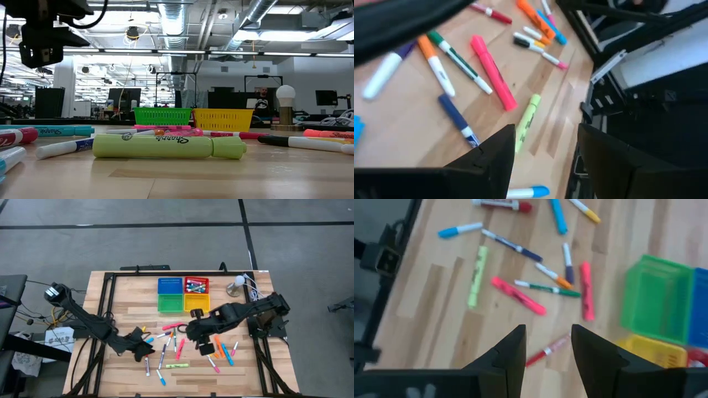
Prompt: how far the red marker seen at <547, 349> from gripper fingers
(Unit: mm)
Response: 253 millimeters in a straight line.

